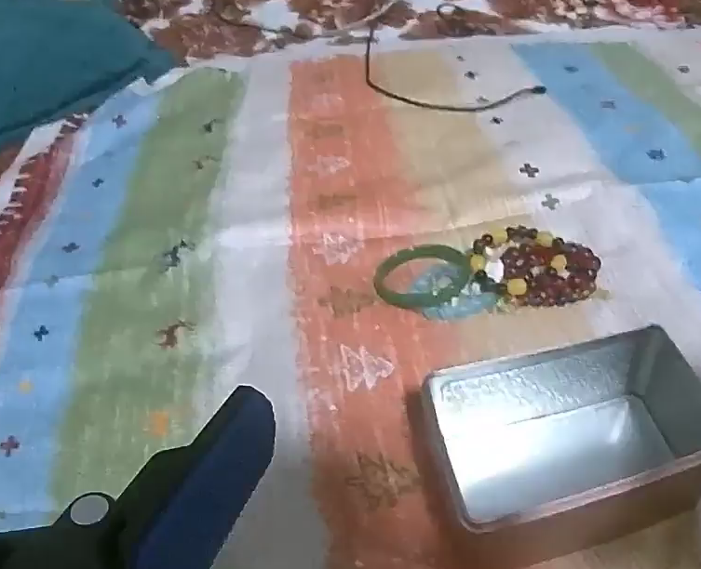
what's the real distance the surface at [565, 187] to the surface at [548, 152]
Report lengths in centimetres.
About 6.8 centimetres.

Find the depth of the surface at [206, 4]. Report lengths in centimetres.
Roughly 93.9 centimetres.

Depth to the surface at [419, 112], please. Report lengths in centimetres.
Roughly 62.5 centimetres from the viewpoint.

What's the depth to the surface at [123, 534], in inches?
It's about 3.0 inches away.

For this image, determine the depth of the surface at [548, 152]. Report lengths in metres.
0.541 metres from the camera.

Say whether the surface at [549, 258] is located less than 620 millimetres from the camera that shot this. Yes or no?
yes

